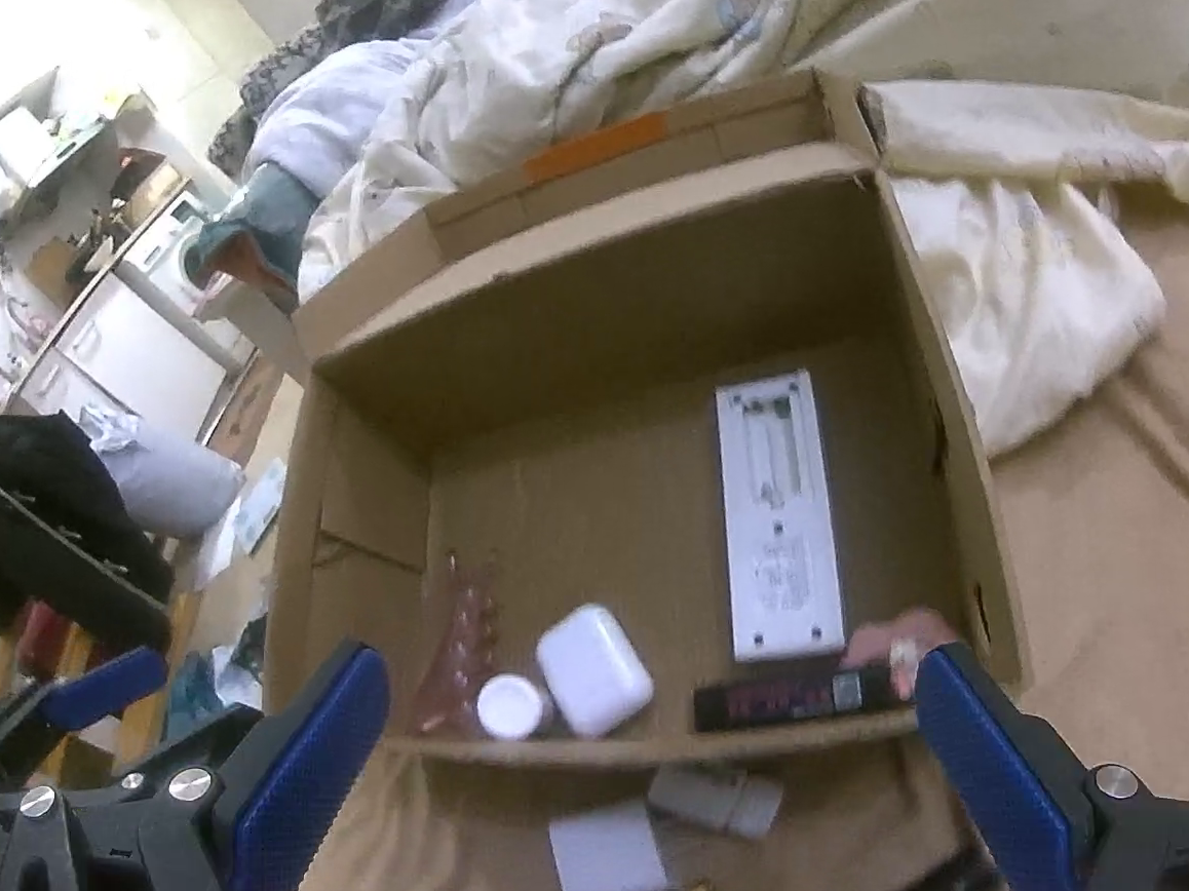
Input: Which is it for the white remote @ (778, 518) to reach the open cardboard box @ (961, 416): farther from the camera, or closer to it?
a: farther
b: closer
Output: b
Input: The white remote @ (778, 518) doesn't move. Which way, right or left, does the small white bottle @ (509, 708) need to travel in the image to reach it?
a: left
b: right
Output: b
Input: Which way does the white charger @ (607, 857) have to go in the picture to reach the small white bottle @ (509, 708)? Up or down?
a: down
b: up
Output: b
Input: To bring the white charger @ (607, 857) to the open cardboard box @ (961, 416), should the robot move it toward the left or the right side of the image?
a: right
b: left
Output: a
Input: camera fixed. does the black stick @ (792, 695) move left or right to get centred horizontally?
a: right
b: left
Output: b
Input: With respect to the open cardboard box @ (961, 416), is the white earbud case @ (593, 667) on the right or the left as seen in the photo?
a: right
b: left
Output: b
Input: To get the open cardboard box @ (961, 416) over to the small white bottle @ (509, 708), would it have to move closer to the camera or farther from the camera?
a: farther
b: closer
Output: a
Input: in the image, relative to the grey tube @ (715, 801), is the small white bottle @ (509, 708) left or right?
a: right
b: left
Output: b
